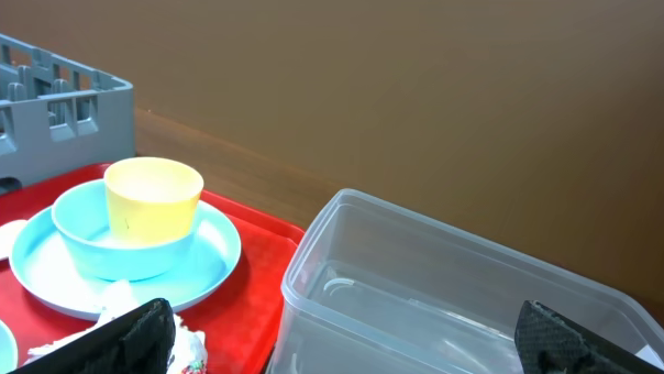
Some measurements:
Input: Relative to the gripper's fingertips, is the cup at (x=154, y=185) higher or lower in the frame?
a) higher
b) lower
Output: a
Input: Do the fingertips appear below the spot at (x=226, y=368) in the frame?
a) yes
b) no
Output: b
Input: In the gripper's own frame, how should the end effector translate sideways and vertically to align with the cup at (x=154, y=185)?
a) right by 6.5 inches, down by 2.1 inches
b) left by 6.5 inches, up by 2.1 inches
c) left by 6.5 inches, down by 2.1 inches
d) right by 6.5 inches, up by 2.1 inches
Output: c
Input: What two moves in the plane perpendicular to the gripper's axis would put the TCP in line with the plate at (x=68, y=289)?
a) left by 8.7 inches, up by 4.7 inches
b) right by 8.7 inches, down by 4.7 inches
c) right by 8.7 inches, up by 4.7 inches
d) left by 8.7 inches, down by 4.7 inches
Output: d
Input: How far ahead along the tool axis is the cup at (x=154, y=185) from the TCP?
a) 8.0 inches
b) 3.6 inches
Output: a
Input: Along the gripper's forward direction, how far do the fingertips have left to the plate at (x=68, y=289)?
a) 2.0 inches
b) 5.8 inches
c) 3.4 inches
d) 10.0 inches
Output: b
